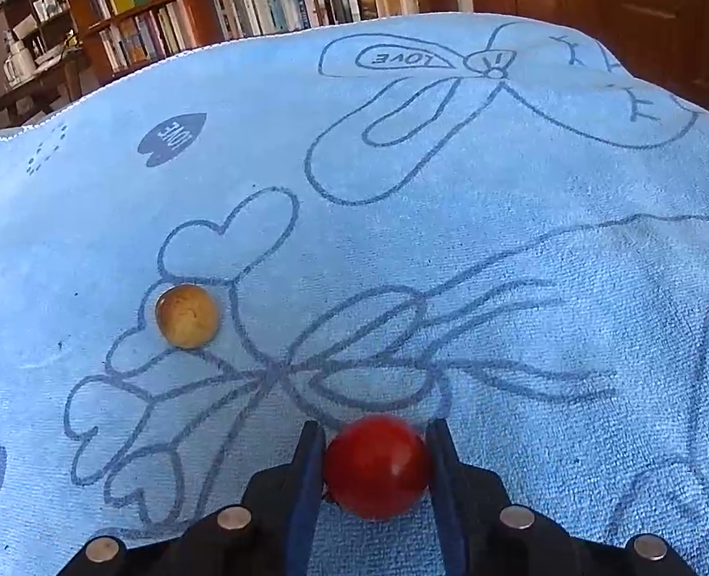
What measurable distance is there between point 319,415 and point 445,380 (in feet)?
0.143

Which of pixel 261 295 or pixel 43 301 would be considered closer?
pixel 261 295

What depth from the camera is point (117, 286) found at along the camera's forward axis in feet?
0.689

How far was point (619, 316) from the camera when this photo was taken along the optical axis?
0.467ft

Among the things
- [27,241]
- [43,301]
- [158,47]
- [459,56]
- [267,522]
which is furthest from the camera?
[158,47]

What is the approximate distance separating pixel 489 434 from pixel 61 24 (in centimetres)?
287.5

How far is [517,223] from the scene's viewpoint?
0.185 m

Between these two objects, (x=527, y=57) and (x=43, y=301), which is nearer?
(x=43, y=301)

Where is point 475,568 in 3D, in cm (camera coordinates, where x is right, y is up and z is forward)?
(2.1, -4.8, 6.4)

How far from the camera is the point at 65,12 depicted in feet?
5.685

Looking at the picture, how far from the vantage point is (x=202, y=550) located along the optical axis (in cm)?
6.5

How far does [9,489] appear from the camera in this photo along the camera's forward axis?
139mm

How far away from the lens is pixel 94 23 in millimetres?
1540

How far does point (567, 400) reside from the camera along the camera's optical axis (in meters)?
0.127

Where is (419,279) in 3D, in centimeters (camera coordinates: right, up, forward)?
(2.6, 0.4, 17.6)

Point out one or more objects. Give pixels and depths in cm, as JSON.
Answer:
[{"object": "blue towel", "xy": [524, 277], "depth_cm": 16.5}, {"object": "small red fruit", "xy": [376, 473], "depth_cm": 10.4}, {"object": "small yellow-brown fruit", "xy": [188, 315], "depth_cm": 16.3}]

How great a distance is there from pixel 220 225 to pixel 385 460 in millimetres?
160

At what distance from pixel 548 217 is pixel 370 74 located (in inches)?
8.48
